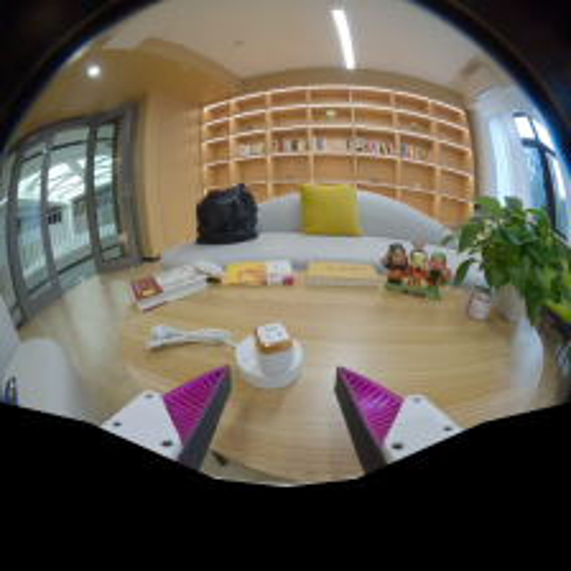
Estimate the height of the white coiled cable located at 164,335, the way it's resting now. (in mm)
Around 38 millimeters
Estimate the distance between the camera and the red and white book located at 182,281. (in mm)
Around 553 millimeters
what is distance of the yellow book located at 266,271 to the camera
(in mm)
Around 656 millimeters
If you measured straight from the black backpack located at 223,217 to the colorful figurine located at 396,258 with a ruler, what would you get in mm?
Around 922 millimeters
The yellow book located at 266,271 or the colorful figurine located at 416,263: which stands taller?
The colorful figurine
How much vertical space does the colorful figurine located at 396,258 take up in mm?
Around 116 millimeters
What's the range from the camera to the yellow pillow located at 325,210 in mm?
Around 1371 millimeters
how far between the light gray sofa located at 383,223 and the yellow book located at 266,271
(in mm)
Around 1118 millimeters
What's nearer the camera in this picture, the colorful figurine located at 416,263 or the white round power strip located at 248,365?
The white round power strip
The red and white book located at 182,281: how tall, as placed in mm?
Around 42 millimeters
